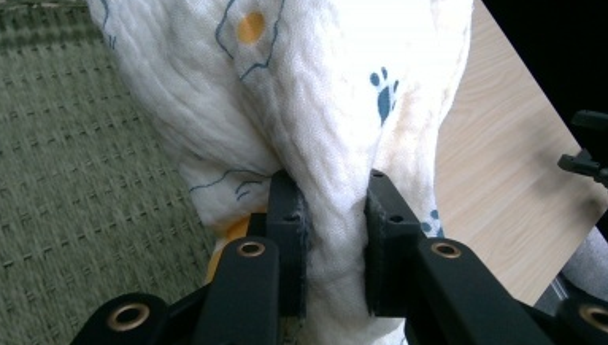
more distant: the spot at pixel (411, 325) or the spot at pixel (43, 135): spot at pixel (43, 135)
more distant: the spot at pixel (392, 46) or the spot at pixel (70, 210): spot at pixel (70, 210)
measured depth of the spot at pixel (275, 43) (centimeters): 8
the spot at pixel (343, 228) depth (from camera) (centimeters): 9
